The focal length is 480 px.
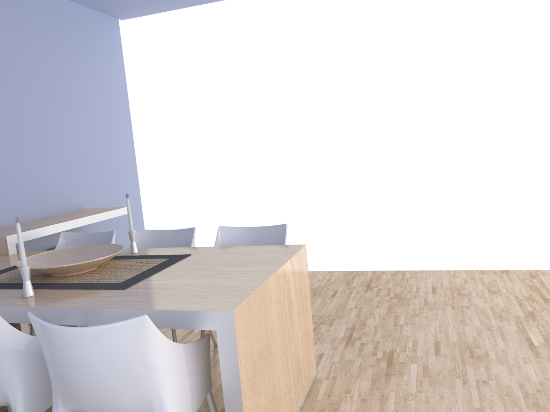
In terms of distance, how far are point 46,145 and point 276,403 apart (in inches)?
119

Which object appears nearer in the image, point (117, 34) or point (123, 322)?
point (123, 322)

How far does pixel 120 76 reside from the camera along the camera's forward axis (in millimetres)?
4906

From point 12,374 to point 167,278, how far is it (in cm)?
67

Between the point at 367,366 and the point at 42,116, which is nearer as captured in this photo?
the point at 367,366

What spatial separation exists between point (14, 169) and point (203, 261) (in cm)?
213

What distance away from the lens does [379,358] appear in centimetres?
270

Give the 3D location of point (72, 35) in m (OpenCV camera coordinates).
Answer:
(-1.82, -1.53, 4.26)

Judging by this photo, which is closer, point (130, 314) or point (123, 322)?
point (123, 322)

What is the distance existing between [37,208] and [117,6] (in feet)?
6.87

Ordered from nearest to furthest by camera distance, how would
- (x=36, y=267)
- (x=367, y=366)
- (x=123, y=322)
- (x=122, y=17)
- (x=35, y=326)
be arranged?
(x=123, y=322) → (x=35, y=326) → (x=36, y=267) → (x=367, y=366) → (x=122, y=17)

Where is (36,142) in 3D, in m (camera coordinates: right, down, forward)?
(-1.91, -0.51, 3.81)

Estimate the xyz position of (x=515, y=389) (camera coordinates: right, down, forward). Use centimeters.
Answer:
(114, 87, 226)

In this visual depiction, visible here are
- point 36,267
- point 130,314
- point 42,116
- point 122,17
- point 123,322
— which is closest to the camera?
point 123,322

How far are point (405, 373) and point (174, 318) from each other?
1441 millimetres

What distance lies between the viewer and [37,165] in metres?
3.81

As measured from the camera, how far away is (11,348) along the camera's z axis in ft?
5.29

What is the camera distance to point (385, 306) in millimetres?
3534

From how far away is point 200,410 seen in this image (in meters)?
2.32

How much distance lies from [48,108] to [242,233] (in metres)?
2.21

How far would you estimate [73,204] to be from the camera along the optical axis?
4181 millimetres

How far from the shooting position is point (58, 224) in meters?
3.38

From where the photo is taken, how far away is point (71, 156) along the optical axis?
418 centimetres
